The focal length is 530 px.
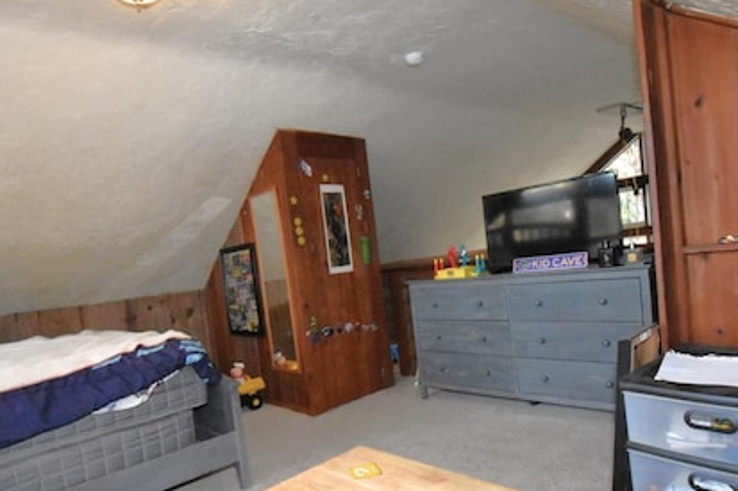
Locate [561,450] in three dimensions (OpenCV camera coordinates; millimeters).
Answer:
(967, 1040, 2635)

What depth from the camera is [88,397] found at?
207 cm

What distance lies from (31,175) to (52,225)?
481 millimetres

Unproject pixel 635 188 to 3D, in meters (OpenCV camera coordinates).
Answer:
(2.33, -0.48, 4.84)

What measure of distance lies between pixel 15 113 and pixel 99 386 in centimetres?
139

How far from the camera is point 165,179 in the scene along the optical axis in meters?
3.41

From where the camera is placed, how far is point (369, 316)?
412cm

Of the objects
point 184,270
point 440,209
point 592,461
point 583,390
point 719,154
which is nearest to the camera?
point 719,154

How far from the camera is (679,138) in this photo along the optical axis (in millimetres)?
1963

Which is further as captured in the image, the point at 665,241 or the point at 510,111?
the point at 510,111

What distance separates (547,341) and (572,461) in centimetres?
81

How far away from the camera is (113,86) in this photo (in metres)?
2.64

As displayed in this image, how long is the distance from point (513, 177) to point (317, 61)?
3.08m

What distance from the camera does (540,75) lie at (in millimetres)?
4162

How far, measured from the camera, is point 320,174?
3.92 m

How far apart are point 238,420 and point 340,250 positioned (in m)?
1.77

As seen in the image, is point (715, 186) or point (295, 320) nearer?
point (715, 186)

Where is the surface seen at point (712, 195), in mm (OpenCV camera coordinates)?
(1177, -164, 1908)

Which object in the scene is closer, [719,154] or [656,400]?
[656,400]

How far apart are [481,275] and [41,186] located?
2715 millimetres

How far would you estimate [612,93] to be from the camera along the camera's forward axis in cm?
502

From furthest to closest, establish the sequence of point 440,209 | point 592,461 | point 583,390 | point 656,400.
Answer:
point 440,209, point 583,390, point 592,461, point 656,400

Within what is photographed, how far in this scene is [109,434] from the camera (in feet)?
7.03
